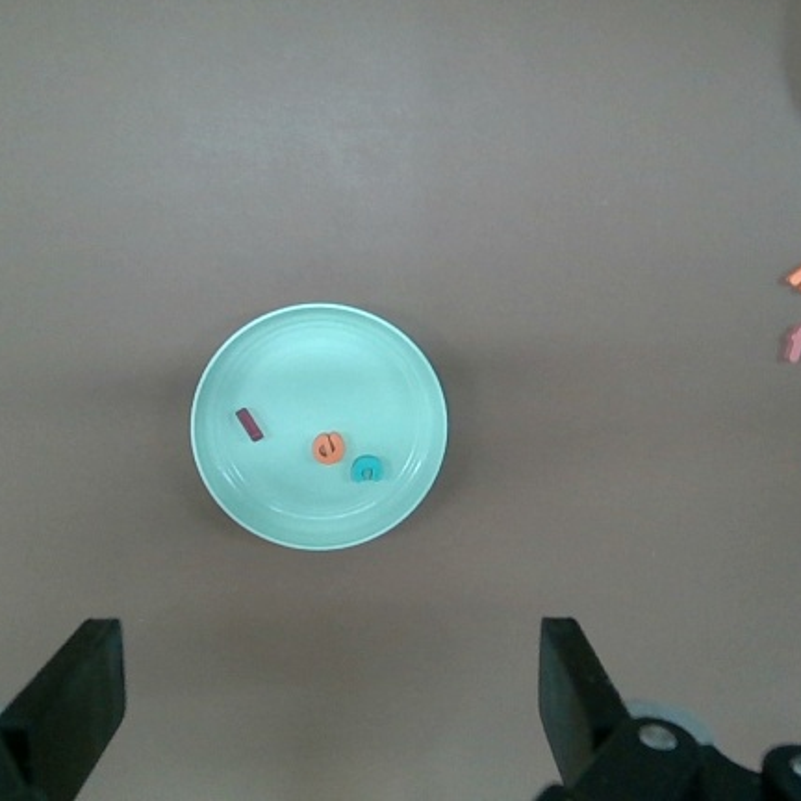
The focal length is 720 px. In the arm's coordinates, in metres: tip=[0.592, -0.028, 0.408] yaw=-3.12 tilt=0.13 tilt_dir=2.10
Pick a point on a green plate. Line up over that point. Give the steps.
Green plate: at (312, 369)
Spot straight below the gripper: (331, 338)
Gap right in the picture ~ -0.016 m
Gap up in the picture ~ -0.025 m
Picture right, in the arm's axes = (cos(yaw), sin(yaw)) = (cos(-3.12), sin(-3.12)) = (-1.000, -0.022)
Picture up, in the arm's axes = (-sin(yaw), cos(yaw)) = (0.022, -1.000)
Move = gap right * picture right + gap up * picture up = -0.016 * (-1.000, -0.022) + (-0.025) * (0.022, -1.000) = (0.015, 0.025) m
Target = tip + move = (0.592, -0.028) + (0.015, 0.025) = (0.607, -0.003) m
Distance to move = sqrt(0.015**2 + 0.025**2) = 0.029 m
Lined up already (within 0.02 m)? 0.029 >= 0.02, so no
